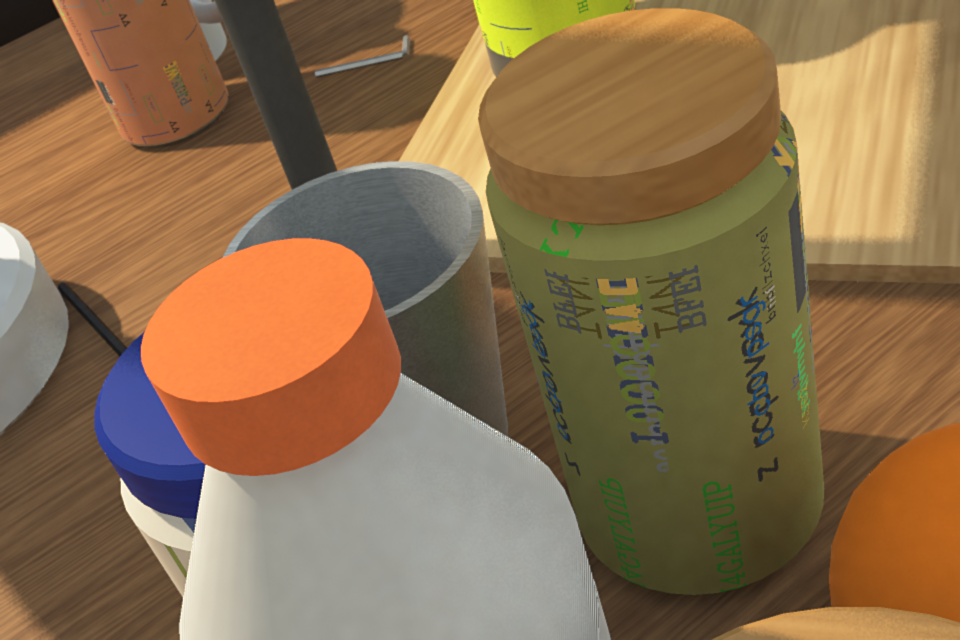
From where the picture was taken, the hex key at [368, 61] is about 56.4 cm away.
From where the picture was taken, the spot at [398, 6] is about 60.6 cm away.
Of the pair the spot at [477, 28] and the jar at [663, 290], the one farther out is the spot at [477, 28].
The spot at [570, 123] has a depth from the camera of 23.8 cm.
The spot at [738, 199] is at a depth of 23.6 cm.
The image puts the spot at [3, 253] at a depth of 44.8 cm.
